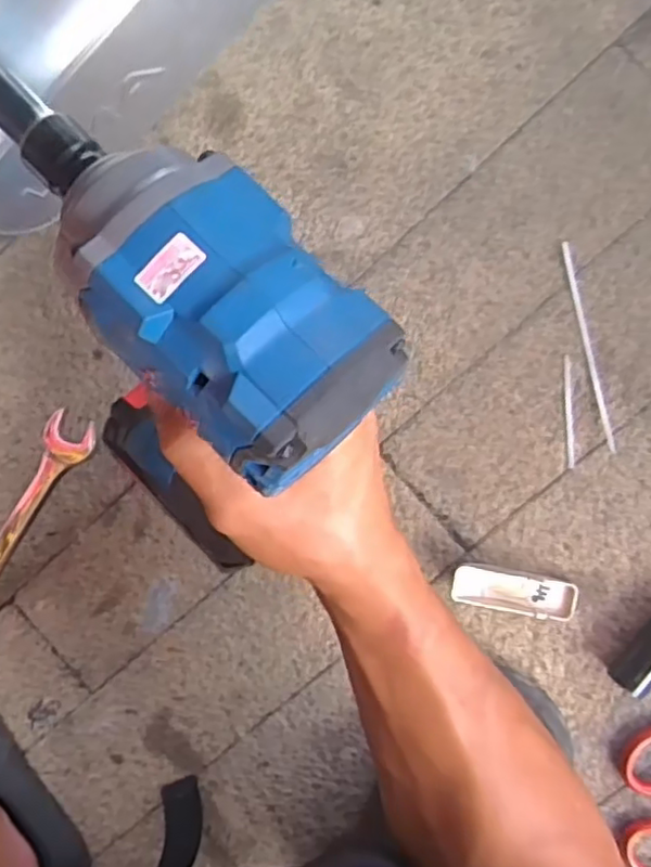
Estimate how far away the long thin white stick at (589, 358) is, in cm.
47.5
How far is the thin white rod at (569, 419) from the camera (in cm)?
48.1
